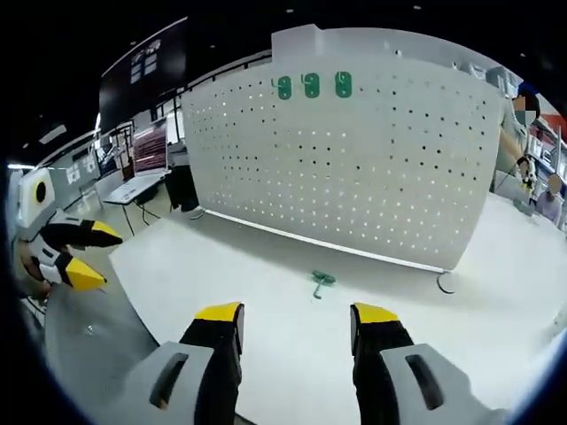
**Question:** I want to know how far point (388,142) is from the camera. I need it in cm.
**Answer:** The camera is 24.1 cm from point (388,142).

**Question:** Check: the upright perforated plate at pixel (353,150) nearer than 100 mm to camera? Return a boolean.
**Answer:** False

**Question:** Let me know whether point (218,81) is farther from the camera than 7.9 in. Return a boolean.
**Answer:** True

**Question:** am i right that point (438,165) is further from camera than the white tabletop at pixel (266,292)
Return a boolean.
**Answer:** False

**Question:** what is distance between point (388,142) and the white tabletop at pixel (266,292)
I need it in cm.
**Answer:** 31.0 cm

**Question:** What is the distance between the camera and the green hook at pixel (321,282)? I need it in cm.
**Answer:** 30.2 cm or so.

